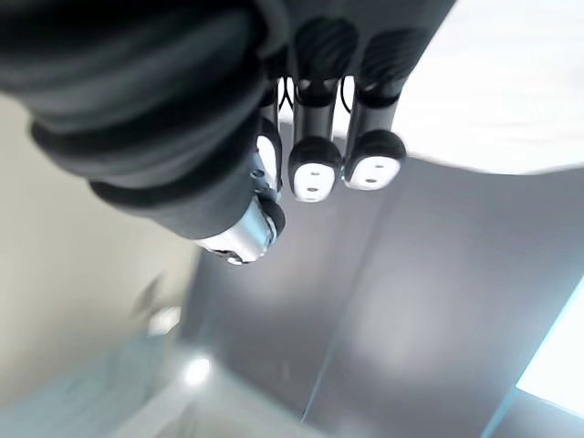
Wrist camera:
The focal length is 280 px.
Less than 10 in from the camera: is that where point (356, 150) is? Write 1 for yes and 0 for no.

1

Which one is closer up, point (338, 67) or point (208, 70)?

Point (208, 70).

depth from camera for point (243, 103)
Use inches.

Around 2 in.

